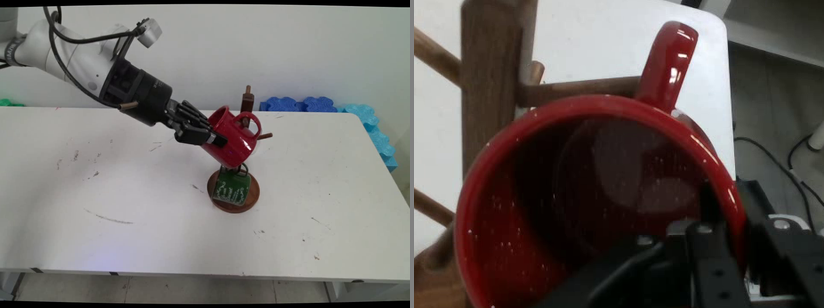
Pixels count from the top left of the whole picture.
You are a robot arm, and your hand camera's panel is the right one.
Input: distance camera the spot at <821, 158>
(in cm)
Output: Estimated at 137 cm.
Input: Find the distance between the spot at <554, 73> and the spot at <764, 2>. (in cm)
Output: That's roughly 91 cm.
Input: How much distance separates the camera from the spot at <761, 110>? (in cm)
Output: It's roughly 143 cm from the lens.
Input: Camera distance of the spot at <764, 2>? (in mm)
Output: Roughly 1344 mm.
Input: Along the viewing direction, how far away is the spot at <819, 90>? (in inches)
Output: 60 in.
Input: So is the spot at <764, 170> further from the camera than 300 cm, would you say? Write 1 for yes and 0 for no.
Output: 0
